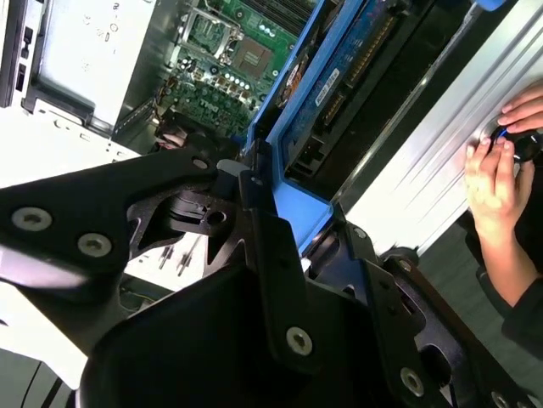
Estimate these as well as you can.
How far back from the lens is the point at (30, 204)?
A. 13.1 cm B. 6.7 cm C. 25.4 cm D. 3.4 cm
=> B. 6.7 cm
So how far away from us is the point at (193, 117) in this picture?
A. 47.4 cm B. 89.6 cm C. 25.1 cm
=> A. 47.4 cm
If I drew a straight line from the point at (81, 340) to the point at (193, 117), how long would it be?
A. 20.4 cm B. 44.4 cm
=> B. 44.4 cm
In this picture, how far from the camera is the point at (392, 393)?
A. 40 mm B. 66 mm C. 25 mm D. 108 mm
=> B. 66 mm
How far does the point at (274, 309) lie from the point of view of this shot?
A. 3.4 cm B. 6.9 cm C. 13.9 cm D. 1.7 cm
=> B. 6.9 cm
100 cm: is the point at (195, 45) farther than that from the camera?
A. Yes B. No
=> B. No
